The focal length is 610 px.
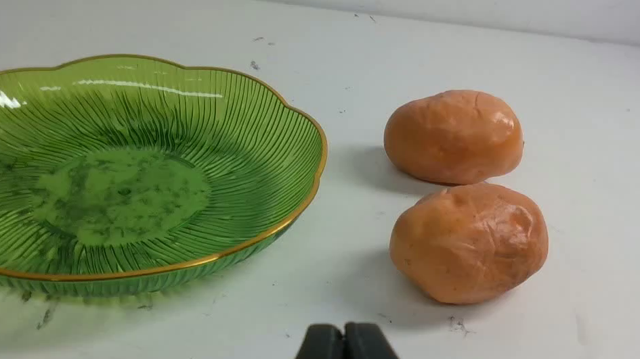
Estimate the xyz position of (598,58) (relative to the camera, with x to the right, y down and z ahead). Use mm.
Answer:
(321, -139, 718)

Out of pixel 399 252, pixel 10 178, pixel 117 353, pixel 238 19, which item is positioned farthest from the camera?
pixel 238 19

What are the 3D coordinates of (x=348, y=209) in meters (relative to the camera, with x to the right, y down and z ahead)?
(0.019, 0.021, 0.414)

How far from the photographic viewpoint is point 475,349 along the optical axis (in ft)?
1.040

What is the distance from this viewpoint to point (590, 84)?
649 mm

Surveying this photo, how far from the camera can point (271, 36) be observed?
677mm

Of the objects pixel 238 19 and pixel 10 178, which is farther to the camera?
pixel 238 19

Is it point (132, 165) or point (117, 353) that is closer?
point (117, 353)

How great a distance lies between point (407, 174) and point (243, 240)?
154 mm

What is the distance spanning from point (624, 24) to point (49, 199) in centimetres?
68.4

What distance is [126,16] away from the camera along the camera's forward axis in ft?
2.232

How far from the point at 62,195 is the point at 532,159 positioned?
353mm

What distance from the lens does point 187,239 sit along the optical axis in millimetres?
364

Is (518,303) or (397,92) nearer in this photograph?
(518,303)

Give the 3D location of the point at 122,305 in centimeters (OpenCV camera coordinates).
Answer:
(-10.4, 6.6, 32.1)

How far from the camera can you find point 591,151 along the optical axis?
52.0cm

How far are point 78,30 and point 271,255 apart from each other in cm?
39.3

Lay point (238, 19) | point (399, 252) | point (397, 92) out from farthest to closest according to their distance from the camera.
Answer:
point (238, 19)
point (397, 92)
point (399, 252)

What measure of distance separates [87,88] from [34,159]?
0.238 feet

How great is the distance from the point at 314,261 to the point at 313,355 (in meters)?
0.267

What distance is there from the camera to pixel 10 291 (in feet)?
1.061

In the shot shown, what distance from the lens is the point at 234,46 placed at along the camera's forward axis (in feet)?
2.108

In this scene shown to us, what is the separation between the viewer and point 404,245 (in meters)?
0.321
